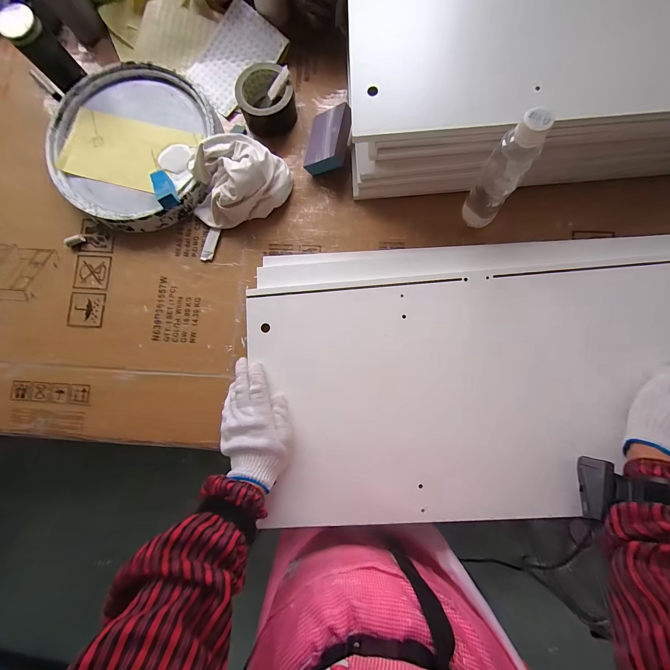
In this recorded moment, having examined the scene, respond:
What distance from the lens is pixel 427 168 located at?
0.45 metres

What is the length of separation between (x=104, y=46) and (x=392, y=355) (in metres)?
0.76

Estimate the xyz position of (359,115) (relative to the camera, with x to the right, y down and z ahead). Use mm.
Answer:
(32, -294, 395)

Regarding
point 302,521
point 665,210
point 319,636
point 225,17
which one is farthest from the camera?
point 225,17

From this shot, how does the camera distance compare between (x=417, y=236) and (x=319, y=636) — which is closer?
(x=319, y=636)

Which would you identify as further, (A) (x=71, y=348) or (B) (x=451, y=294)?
(A) (x=71, y=348)

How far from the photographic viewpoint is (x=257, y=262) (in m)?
0.51

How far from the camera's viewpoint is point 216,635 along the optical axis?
0.25 metres

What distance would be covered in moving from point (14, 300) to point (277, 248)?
456 millimetres

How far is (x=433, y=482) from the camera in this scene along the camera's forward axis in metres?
0.41

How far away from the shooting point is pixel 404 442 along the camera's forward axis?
16.95 inches

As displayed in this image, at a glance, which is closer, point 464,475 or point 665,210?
point 464,475

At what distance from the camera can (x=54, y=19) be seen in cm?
53.8

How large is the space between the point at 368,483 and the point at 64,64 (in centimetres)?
82.5

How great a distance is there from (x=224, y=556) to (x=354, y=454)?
20.4 centimetres

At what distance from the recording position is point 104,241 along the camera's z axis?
516mm

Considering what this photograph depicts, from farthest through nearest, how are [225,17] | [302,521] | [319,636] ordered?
[225,17], [302,521], [319,636]

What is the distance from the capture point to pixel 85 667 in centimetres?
19.9

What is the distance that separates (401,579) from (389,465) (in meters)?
0.13

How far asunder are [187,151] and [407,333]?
478 mm

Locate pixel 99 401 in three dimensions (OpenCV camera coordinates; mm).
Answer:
(-398, 112, 496)

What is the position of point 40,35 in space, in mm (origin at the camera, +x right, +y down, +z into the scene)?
(-449, -457, 449)

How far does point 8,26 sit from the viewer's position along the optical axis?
42.9cm
